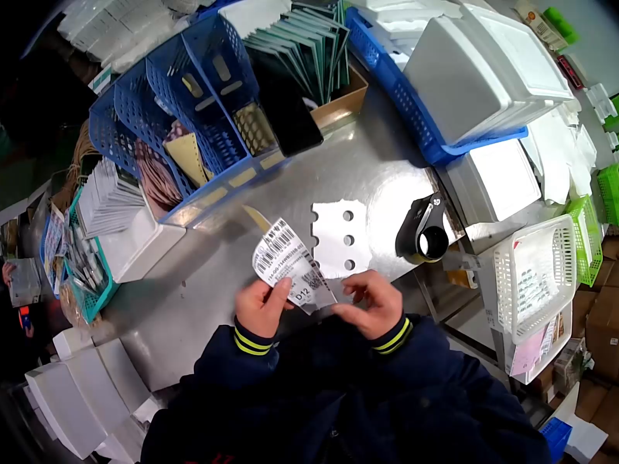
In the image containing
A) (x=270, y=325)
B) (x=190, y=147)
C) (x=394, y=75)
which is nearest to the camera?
(x=270, y=325)

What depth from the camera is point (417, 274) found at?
107.8 cm

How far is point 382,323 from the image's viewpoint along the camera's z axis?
10.75 inches

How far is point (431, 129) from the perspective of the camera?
1.498 feet

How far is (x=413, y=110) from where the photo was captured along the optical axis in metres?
0.51

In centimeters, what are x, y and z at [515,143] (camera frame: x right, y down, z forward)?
(54.3, -25.6, 42.5)

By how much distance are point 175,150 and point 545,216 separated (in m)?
1.12

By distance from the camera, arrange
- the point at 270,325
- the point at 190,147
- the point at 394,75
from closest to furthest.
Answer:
1. the point at 270,325
2. the point at 190,147
3. the point at 394,75

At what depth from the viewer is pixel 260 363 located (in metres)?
0.27

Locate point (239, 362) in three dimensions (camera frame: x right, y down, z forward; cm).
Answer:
(-9.0, 16.0, 25.3)

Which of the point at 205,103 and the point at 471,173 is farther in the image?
the point at 205,103

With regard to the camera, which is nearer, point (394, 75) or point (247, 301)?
point (247, 301)

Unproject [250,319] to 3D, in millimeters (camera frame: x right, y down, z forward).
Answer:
(-79, 112, 289)

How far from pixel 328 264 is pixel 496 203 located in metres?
0.42

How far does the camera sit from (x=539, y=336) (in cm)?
38.9

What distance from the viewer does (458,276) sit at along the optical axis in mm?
1114

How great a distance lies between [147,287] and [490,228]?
3.267 ft

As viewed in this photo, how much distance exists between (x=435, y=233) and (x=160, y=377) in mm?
881

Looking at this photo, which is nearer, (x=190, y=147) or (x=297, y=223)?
(x=190, y=147)

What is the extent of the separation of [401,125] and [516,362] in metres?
0.75

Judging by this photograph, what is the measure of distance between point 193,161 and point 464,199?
649 millimetres

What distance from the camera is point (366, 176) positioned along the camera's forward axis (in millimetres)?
553

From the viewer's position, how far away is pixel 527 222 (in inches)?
20.44
